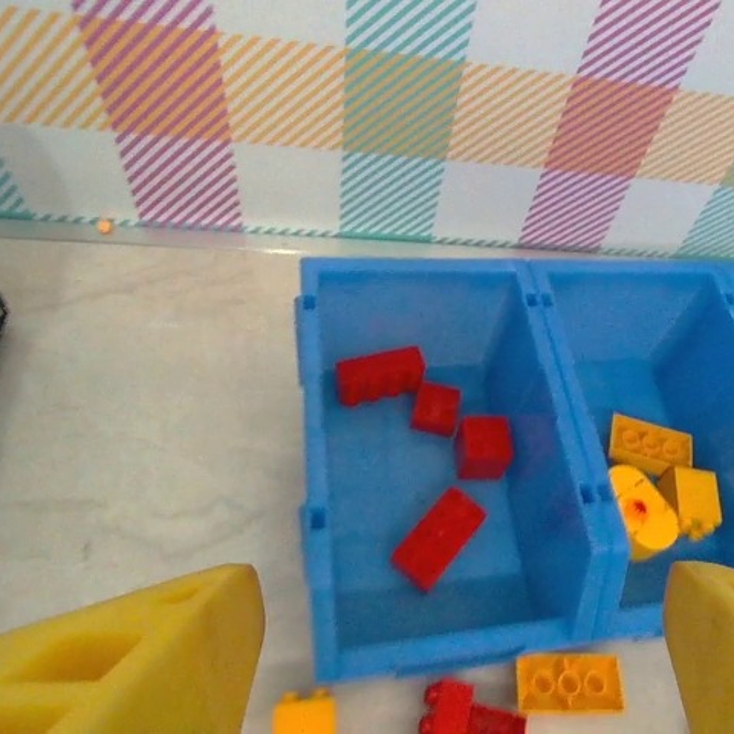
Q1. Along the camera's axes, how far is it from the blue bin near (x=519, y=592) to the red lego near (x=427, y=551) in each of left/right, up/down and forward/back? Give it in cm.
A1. 5.9 left; 3.2 up; 1.5 back

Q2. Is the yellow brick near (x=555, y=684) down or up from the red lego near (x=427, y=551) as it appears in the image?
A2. down

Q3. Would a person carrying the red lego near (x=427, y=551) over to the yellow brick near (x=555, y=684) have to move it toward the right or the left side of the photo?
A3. right

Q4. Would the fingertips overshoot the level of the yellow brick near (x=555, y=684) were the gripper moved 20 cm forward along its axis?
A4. Yes

